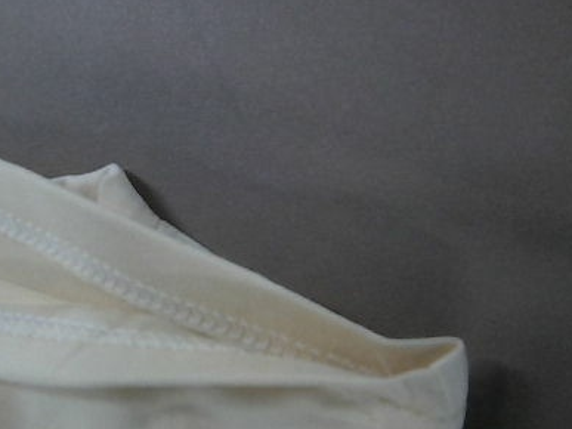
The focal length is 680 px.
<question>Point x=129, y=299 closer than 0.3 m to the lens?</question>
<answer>Yes</answer>
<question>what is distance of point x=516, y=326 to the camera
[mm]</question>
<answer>Depth: 152 mm.</answer>
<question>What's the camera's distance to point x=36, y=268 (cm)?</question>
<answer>It's 19 cm away.</answer>
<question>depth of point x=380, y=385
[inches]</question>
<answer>Around 6 in.</answer>
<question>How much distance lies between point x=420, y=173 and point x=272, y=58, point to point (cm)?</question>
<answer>Looks like 5 cm.</answer>
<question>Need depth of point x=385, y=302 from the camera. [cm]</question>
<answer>Somewhere near 16 cm.</answer>
